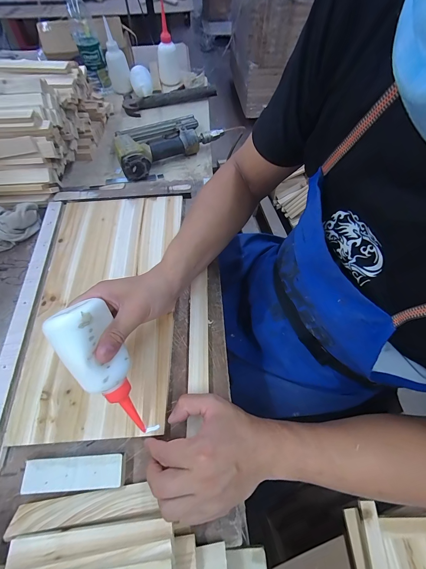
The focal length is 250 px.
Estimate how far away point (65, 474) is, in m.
0.280
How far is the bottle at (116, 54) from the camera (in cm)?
68.9
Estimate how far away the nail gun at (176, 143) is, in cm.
60.7
